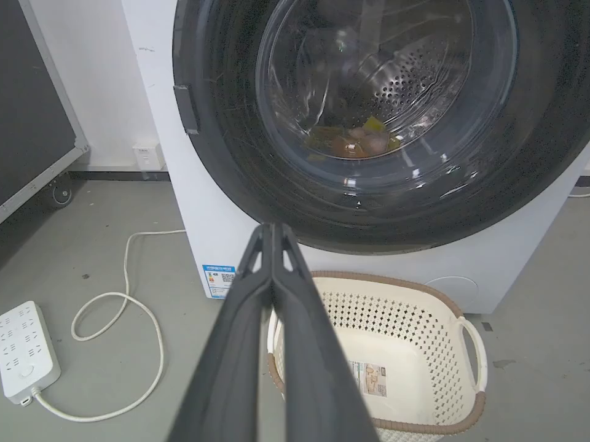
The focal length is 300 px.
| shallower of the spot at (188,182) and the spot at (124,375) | The spot at (188,182) |
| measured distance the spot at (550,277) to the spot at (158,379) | 92.5 cm |
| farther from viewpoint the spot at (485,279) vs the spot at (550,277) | The spot at (550,277) |
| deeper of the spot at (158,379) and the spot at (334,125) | The spot at (158,379) |
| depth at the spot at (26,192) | 83.0 cm |
